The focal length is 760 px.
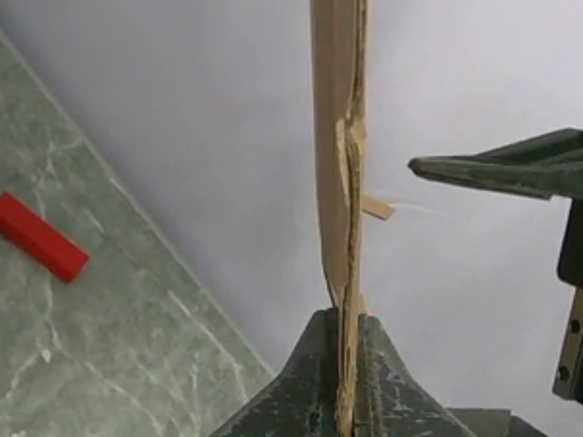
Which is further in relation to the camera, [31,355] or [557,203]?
[557,203]

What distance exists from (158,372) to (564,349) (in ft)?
1.406

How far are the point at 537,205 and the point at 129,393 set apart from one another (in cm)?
37.8

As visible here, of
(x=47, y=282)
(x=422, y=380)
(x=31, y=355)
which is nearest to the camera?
(x=31, y=355)

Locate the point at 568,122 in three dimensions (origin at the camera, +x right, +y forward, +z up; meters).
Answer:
(0.232, 0.615, 0.081)

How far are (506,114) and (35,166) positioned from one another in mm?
421

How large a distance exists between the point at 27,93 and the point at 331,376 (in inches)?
28.06

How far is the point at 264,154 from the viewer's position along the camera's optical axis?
74.1cm

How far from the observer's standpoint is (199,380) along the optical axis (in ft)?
2.227

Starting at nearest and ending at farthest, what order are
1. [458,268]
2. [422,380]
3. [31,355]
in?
[31,355]
[458,268]
[422,380]

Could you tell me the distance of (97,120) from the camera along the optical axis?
2.666 ft

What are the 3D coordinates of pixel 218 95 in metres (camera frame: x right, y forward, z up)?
(-0.069, 0.746, 0.119)

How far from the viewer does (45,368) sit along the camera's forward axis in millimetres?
580

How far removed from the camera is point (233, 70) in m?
0.731

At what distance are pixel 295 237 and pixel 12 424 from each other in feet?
1.043

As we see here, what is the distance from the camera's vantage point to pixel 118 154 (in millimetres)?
813

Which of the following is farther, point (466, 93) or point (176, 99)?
point (176, 99)

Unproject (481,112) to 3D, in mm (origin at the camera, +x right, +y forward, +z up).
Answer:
(165, 643, 91)

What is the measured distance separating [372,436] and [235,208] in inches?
27.11

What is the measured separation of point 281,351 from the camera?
78.2 cm

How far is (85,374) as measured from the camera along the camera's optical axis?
60.1cm

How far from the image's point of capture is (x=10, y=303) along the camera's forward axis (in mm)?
594

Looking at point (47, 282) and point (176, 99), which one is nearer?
point (47, 282)
